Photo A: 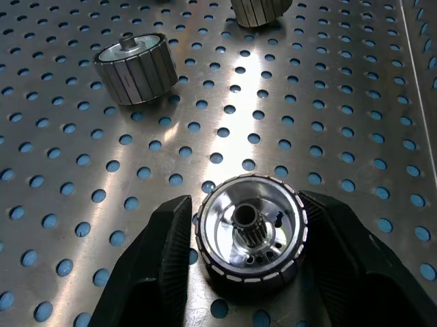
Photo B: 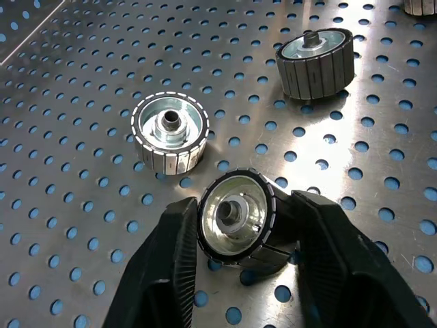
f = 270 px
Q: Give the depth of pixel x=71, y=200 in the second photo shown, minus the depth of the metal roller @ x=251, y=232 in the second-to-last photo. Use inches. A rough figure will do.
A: 2 in
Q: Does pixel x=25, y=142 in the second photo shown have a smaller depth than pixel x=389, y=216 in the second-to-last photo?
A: no
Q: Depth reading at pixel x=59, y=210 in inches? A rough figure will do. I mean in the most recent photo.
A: ~6 in
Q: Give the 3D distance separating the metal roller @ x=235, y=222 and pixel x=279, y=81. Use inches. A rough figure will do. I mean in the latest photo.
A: ~4 in
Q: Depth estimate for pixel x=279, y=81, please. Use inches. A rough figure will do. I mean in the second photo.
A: ~6 in
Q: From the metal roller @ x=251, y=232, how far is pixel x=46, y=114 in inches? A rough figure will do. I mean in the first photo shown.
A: ~5 in
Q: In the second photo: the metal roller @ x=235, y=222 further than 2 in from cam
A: yes
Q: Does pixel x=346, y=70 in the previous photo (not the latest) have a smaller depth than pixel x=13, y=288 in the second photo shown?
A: no
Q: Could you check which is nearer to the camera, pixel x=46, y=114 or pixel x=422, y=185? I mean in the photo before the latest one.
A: pixel x=422, y=185
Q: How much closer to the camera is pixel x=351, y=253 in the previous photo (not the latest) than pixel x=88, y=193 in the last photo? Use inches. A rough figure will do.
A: 3 in
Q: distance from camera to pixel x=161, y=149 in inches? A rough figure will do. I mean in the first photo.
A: ~5 in
